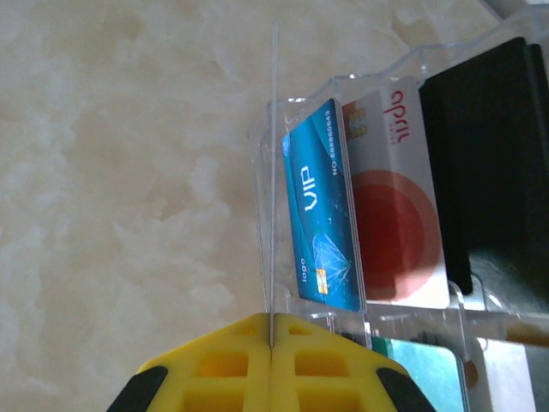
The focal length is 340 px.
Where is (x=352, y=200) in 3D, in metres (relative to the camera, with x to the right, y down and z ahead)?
(0.032, -0.003, 0.130)

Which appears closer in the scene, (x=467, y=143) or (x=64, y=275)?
(x=467, y=143)

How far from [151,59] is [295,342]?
0.553 feet

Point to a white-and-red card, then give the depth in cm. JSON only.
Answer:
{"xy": [391, 215], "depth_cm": 12.6}

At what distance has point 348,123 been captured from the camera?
140 millimetres

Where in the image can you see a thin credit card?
[274, 172]

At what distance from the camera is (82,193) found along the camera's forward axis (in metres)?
0.17

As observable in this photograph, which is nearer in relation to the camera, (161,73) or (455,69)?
(455,69)

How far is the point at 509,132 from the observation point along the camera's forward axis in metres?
0.10

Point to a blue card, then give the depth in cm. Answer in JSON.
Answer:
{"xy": [326, 206], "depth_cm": 14.3}

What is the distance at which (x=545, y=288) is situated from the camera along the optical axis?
0.320 ft

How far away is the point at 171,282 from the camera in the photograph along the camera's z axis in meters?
0.17

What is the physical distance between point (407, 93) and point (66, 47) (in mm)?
170

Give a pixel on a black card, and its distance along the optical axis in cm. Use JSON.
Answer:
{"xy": [485, 155], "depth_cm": 10.9}

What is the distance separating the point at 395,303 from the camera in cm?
12.5

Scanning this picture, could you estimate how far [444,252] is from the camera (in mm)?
117

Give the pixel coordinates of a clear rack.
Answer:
(283, 112)

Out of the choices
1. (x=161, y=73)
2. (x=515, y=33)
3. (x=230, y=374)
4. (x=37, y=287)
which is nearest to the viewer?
(x=230, y=374)

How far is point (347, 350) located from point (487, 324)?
67mm

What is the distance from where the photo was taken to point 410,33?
21.2cm

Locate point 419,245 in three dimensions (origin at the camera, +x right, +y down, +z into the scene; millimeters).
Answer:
(53, 13, 119)
